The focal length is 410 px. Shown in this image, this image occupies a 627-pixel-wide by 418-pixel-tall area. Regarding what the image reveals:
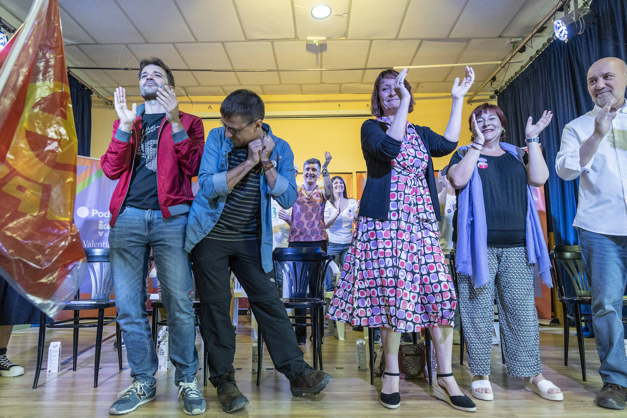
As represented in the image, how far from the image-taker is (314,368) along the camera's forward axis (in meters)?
2.23

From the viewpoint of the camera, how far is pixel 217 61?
252 inches

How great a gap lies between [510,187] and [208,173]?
1632 mm

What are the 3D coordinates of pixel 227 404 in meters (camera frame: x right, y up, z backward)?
(-0.40, -0.91, -1.90)

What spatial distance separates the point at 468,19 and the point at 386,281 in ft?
15.2

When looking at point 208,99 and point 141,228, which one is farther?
point 208,99

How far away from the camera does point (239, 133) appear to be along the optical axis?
197cm

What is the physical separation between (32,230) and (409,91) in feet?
5.50

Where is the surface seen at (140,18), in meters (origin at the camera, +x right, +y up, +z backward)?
(-2.19, 2.41, -5.18)

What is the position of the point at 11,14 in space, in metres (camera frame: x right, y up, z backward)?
(-3.81, 2.45, -5.15)

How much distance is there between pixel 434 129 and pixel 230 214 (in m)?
6.64

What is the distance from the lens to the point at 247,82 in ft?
23.7

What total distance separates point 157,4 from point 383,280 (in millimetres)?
4563

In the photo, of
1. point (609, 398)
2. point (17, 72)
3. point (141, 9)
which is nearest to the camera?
point (17, 72)

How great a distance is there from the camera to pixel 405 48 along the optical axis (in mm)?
6047

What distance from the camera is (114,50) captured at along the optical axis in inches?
236

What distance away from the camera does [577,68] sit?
479 centimetres

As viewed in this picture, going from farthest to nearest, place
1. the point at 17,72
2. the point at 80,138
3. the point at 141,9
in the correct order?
the point at 80,138
the point at 141,9
the point at 17,72

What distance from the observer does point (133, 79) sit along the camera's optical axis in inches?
275

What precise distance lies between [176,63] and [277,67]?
158cm

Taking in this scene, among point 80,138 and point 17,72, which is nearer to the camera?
point 17,72

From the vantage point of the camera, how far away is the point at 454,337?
3.75 m

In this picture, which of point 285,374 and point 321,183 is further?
point 321,183
